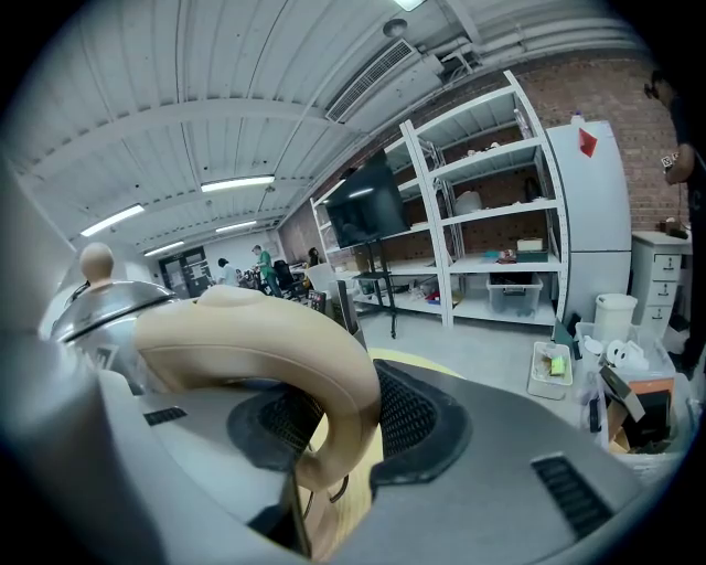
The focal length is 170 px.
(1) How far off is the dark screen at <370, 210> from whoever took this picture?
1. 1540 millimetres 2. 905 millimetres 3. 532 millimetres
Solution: 1
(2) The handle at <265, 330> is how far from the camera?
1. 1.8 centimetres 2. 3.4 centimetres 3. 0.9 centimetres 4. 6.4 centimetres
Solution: 4
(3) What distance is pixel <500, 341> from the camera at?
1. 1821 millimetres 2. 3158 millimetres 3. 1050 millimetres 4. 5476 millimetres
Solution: 3
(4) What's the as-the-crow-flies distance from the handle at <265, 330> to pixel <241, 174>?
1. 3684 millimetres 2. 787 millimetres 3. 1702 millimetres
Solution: 1
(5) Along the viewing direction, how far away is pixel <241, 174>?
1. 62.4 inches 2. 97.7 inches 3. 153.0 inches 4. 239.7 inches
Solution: 2
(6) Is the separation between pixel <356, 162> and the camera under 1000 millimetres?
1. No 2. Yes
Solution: 1
